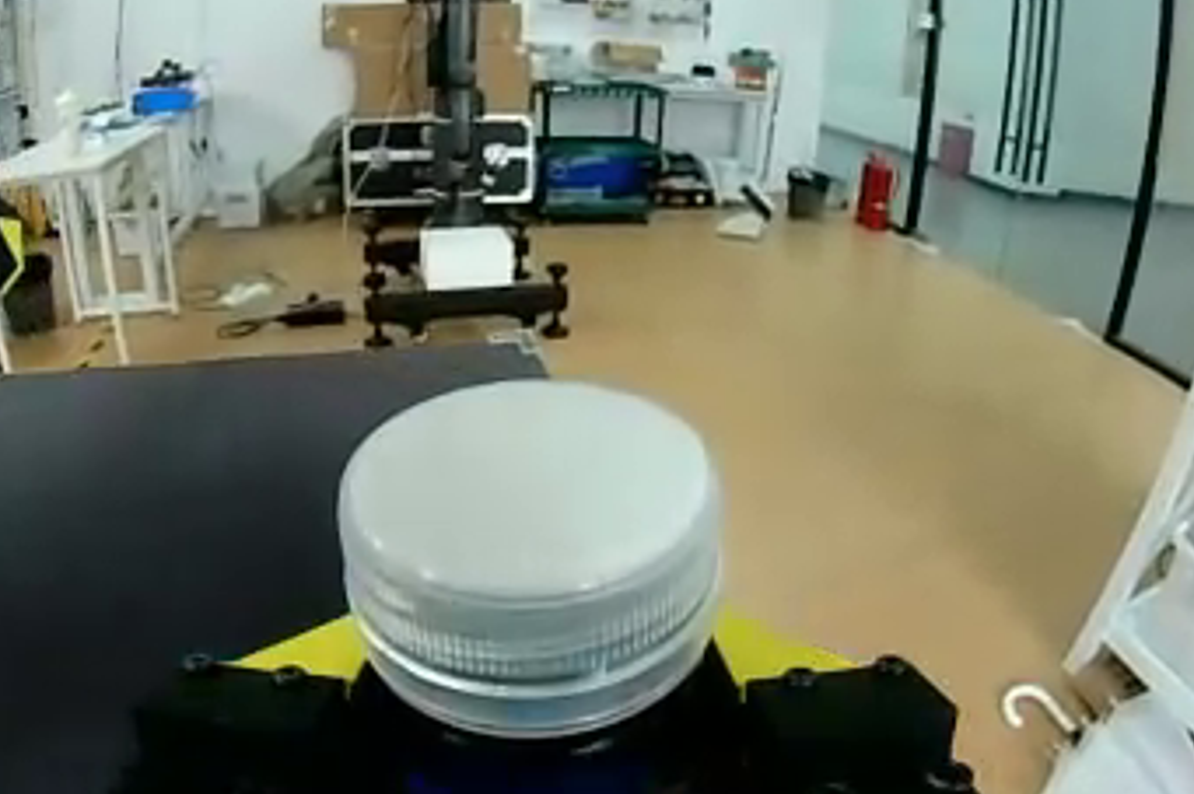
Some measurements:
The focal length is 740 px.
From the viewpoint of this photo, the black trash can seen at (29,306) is 87.5 in away.
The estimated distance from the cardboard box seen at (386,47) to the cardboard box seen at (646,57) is 62.4 in.
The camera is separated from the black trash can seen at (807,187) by 163.8 in.
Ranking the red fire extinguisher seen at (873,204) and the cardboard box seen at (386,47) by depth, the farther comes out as the red fire extinguisher.
